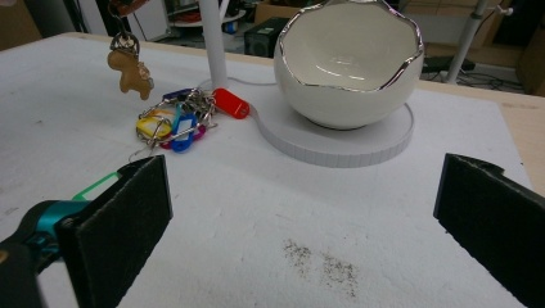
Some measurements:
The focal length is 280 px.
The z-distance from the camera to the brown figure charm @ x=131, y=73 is 28.5 cm.
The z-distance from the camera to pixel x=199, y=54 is 48.6 cm.
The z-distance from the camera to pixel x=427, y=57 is 199.1 cm.
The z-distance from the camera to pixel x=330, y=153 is 24.9 cm.
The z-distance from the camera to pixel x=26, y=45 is 53.8 cm.
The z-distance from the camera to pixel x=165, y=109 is 33.1 cm.
